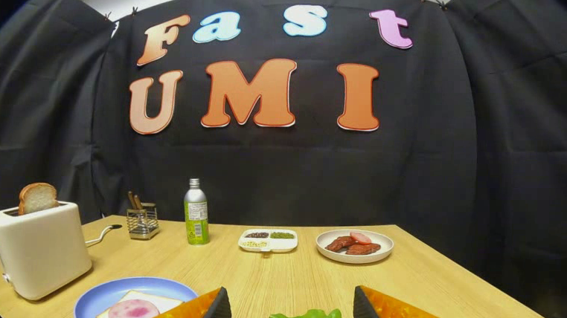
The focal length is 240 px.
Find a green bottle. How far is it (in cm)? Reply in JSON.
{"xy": [195, 212], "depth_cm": 61.1}
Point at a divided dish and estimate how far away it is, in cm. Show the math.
Pixel: (267, 241)
Edge pixels: (238, 240), (298, 240)
Apparent span = 298 − 238 = 60 px
Real span ≈ 16.3 cm
Depth = focal length × real span ÷ apparent span = 240 × 16.3 ÷ 60 = 65.2 cm
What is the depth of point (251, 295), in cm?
38.6
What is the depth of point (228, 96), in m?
0.86
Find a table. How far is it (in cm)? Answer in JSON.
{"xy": [287, 272], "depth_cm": 49.2}
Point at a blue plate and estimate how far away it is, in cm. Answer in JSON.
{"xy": [141, 284], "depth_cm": 31.9}
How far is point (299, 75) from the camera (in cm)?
82.5
